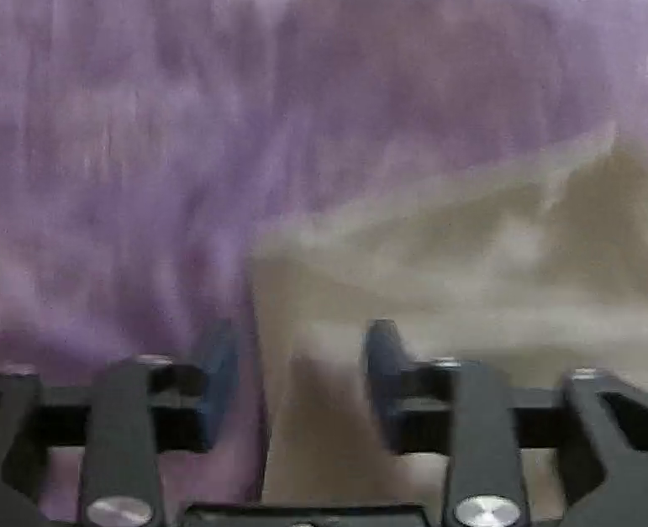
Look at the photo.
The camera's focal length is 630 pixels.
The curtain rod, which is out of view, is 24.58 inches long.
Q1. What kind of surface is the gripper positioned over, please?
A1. A soft, cloth-covered surface

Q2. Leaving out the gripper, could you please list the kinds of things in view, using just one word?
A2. Fabric

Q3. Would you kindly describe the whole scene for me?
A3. A dark gripper with two separated fingers reaches in from the bottom of the view. Beyond it, a beige piece of cloth with a visible corner lies at the right against a wrinkled purple cloth. The picture looks somewhat blurry.

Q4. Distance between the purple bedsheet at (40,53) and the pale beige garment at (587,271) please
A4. 336 millimeters

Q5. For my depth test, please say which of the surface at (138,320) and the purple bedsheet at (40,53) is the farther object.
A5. the purple bedsheet at (40,53)

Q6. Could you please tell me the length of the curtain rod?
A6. The curtain rod is 24.58 inches long.

